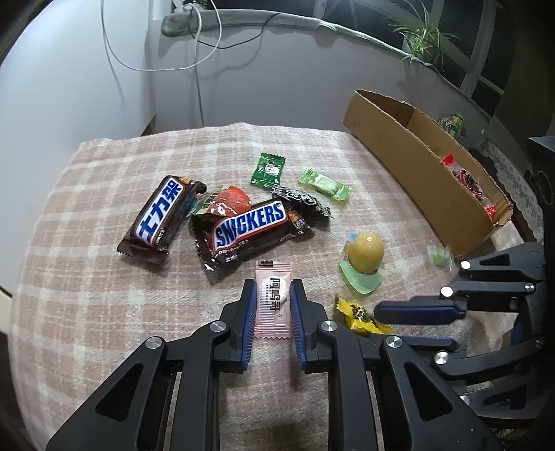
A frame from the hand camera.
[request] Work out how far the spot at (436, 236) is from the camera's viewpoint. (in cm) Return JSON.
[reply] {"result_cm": 17.6}
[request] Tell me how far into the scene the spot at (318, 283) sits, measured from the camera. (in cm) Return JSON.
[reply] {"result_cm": 13.3}
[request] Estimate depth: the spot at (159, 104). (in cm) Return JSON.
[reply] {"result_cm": 49.4}
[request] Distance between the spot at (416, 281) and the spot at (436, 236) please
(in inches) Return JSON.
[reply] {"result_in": 2.9}
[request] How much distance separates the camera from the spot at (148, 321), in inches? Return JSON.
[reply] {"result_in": 4.0}
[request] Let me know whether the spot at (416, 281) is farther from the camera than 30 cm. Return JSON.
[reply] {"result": false}
